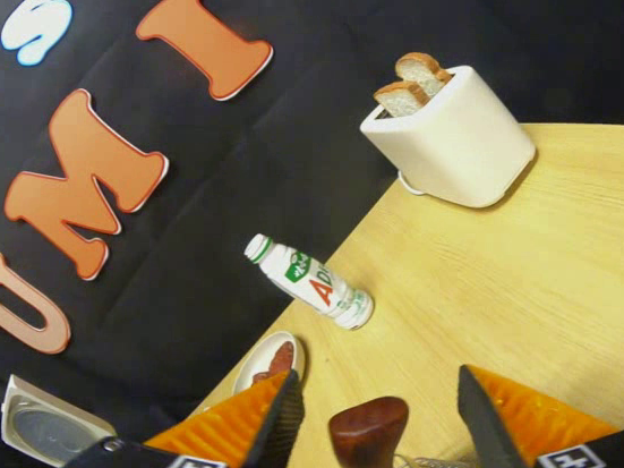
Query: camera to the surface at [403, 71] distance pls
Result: approximately 14.3 inches
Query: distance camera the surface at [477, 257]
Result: approximately 13.8 inches
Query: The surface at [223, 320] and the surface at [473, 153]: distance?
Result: approximately 27.5 inches
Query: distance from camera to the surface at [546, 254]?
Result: approximately 10.7 inches
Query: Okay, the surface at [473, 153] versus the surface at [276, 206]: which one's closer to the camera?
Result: the surface at [473, 153]
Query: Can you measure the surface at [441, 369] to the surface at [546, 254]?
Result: approximately 6.0 inches
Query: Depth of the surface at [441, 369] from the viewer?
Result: approximately 11.6 inches
